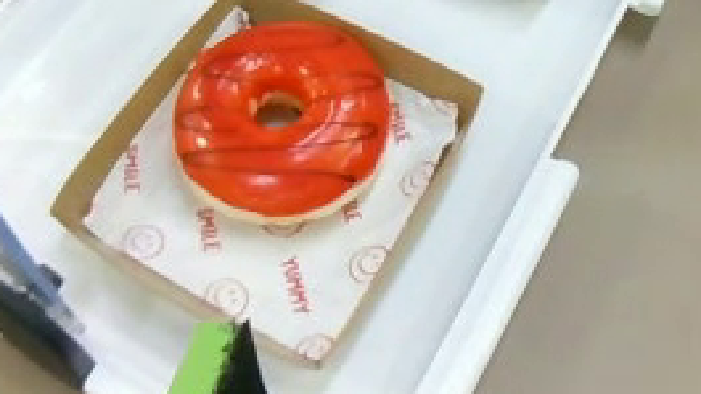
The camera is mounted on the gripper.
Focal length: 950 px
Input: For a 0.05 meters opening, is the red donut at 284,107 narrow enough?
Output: no
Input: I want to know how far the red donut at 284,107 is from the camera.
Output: roughly 16 inches
